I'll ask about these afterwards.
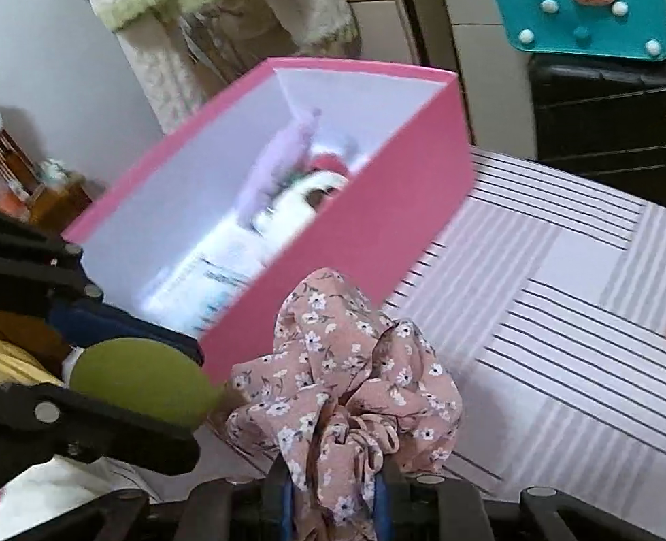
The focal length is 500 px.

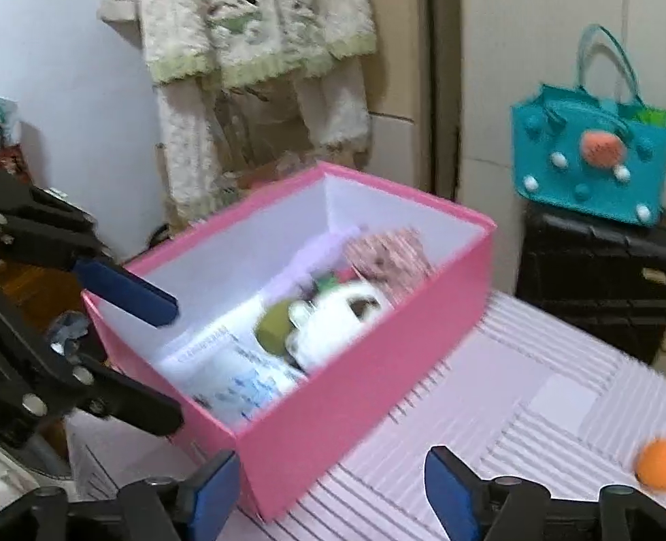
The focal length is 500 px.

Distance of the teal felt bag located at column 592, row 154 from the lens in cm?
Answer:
79.3 centimetres
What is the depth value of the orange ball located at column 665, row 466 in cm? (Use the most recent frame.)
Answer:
29.1 centimetres
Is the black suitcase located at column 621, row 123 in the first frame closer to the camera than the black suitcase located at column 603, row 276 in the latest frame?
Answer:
yes
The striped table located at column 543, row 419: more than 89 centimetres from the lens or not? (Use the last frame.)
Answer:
no
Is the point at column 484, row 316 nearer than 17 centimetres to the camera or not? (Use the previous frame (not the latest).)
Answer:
no
